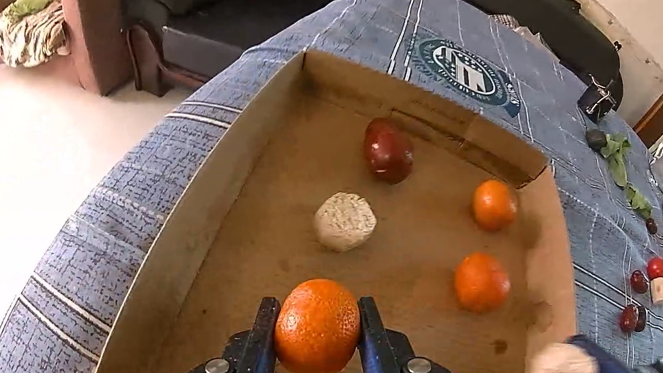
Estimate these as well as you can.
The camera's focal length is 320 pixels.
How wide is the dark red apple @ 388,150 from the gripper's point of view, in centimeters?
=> 2.9 cm.
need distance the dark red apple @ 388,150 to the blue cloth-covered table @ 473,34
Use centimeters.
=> 38.9 cm.
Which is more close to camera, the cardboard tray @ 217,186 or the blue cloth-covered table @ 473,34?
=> The cardboard tray.
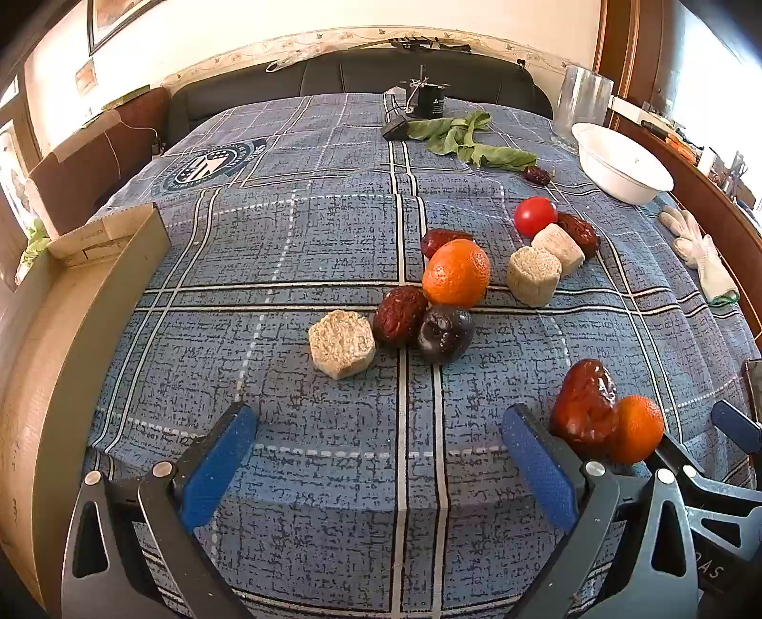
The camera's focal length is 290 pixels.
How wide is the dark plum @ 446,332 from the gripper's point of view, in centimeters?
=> 2.2 cm.
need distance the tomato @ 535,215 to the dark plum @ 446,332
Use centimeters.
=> 11.8 cm.
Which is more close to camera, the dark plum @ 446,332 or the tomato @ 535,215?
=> The dark plum.
